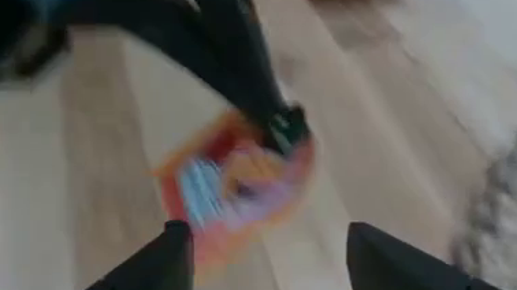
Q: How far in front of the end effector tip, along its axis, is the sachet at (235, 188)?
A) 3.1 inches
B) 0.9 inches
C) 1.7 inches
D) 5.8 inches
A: C) 1.7 inches
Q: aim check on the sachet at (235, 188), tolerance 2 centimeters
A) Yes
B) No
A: A) Yes
